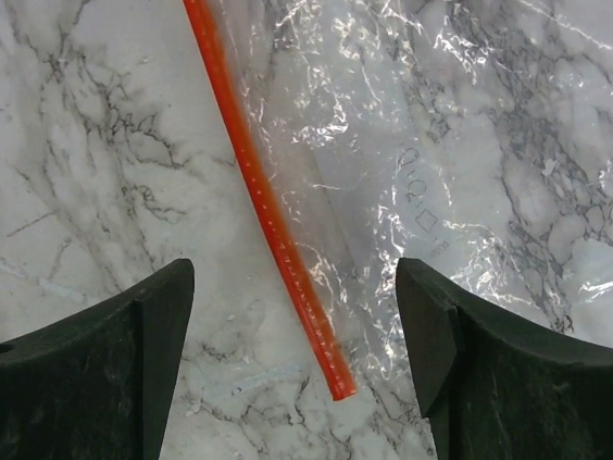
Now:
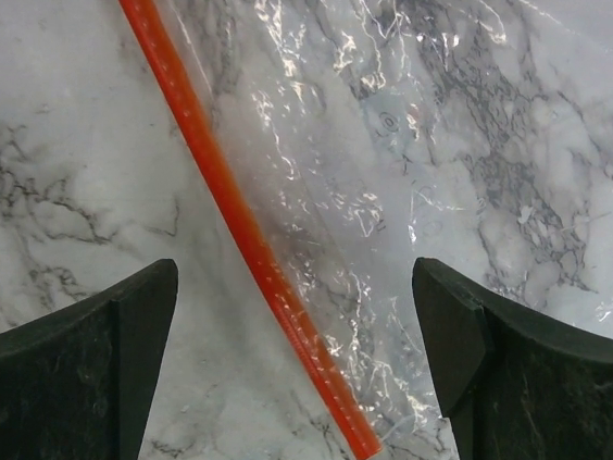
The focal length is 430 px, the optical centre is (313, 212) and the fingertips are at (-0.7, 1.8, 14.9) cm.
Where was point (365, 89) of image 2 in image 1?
[399, 50]
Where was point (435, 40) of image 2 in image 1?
[463, 7]
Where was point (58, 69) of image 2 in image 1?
[157, 29]
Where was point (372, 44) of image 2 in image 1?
[406, 10]
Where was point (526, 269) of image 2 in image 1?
[550, 220]
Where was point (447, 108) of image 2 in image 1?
[473, 66]
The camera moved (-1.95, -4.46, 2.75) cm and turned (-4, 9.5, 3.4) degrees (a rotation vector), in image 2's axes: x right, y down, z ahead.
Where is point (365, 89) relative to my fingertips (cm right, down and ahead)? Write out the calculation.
In image 1: (399, 50)
Lens distortion: small
Corrected for the turn = (399, 50) rotated by (4, -9.5, -3.4) degrees = (317, 15)
Parallax in y = 15 - 89 = -74 px
Pixels from centre = 15 - 212 = -197 px
Depth = (focal length · move down - pixels from centre · move ahead) / parallax = (430 · (-4.46) - (-197) · 2.75) / (-74) = (-1917.8 - (-541.75)) / (-74) = -1376.05 / (-74) = 18.6 cm
Right of the camera = (x - centre x) · depth / focal length = (365 - 313) · 18.6 / 430 = 2.2 cm
Down from the camera = (y - centre y) · depth / focal length = (89 - 212) · 18.6 / 430 = -5.3 cm
Offset = (right, down, depth) - fingertips = (2.2, -5.3, 18.6) - (-0.7, 1.8, 14.9) = (2.9, -7.1, 3.7) cm
Between the fingers? no
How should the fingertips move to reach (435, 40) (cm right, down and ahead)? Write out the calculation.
In image 1: (463, 7)
Lens distortion: small
Corrected for the turn = (463, 7) rotated by (4, -9.5, -3.4) degrees = (378, -28)
Parallax in y = -28 - 40 = -68 px
Pixels from centre = -28 - 212 = -240 px
Depth = (focal length · move down - pixels from centre · move ahead) / parallax = (430 · (-4.46) - (-240) · 2.75) / (-68) = (-1917.8 - (-660)) / (-68) = -1257.8 / (-68) = 18.5 cm
Right of the camera = (x - centre x) · depth / focal length = (435 - 313) · 18.5 / 430 = 5.2 cm
Down from the camera = (y - centre y) · depth / focal length = (40 - 212) · 18.5 / 430 = -7.4 cm
Offset = (right, down, depth) - fingertips = (5.2, -7.4, 18.5) - (-0.7, 1.8, 14.9) = (5.9, -9.2, 3.6) cm
Between the fingers? no
